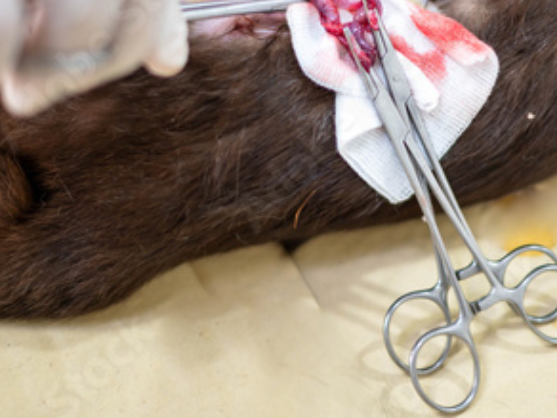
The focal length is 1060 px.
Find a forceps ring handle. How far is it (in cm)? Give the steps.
Location: (418, 296)
Edge pixels: (405, 371), (435, 283)
Apparent size = √((435 - 405)² + (371 - 283)²) = 93 px
Physical size ≈ 2.8 cm
Depth = focal length × physical size / apparent size = 1060 × 2.8 / 93 = 31.9 cm
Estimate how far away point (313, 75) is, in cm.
30.1
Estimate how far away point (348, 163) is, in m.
0.307
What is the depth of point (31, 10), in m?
0.225
